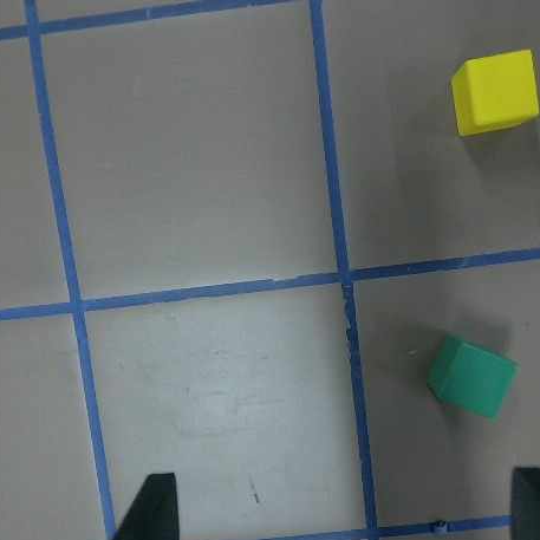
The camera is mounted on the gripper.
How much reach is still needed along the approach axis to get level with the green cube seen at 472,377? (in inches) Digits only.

10.8

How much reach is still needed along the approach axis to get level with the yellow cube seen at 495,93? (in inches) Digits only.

11.0

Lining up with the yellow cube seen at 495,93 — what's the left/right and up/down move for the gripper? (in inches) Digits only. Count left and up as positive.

[-5.4, +6.8]

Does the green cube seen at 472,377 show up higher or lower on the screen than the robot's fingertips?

higher

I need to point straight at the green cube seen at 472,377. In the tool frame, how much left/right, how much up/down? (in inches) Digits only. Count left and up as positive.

[-4.9, -1.9]

